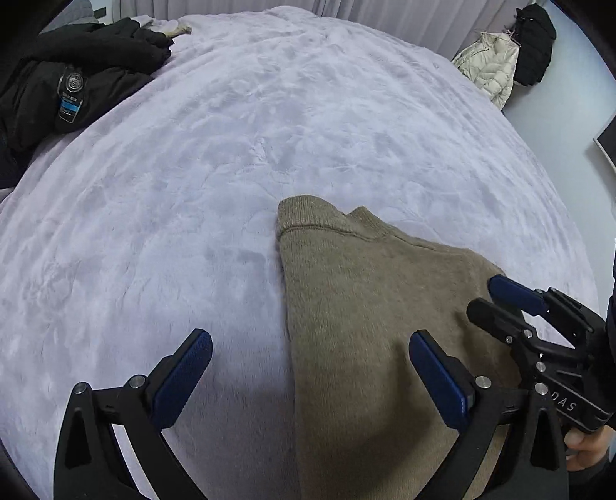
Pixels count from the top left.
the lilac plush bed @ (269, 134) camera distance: 0.220 m
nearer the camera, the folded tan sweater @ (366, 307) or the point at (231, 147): The folded tan sweater @ (366, 307)
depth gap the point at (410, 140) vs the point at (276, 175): 0.064 m
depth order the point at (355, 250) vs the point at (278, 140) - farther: The point at (278, 140)
